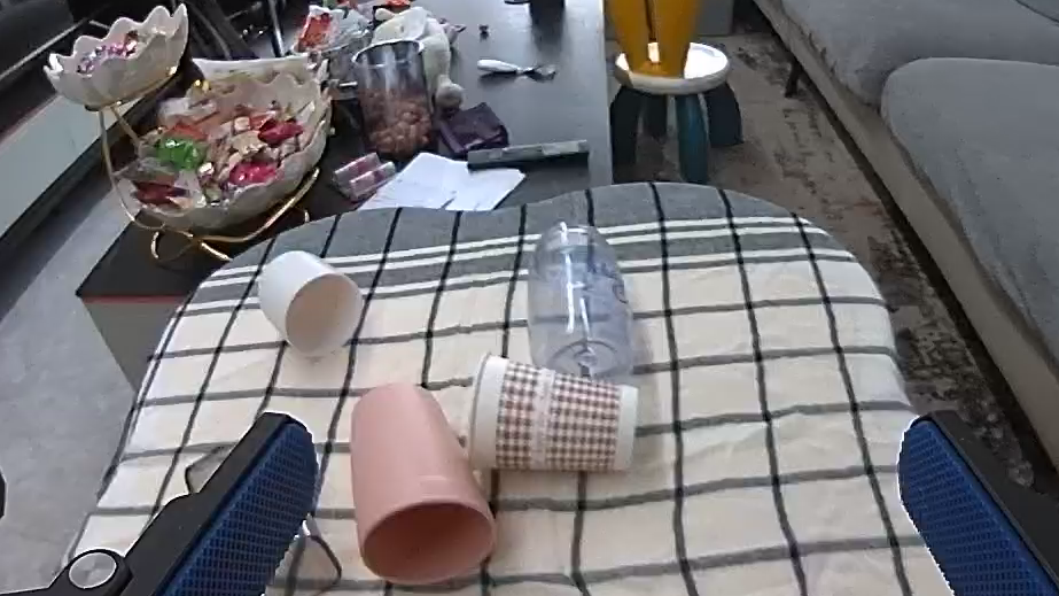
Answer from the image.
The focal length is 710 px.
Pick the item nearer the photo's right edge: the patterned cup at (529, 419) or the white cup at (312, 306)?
The patterned cup.
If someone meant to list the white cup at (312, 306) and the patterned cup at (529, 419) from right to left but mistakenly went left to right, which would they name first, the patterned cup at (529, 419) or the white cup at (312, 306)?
The white cup.
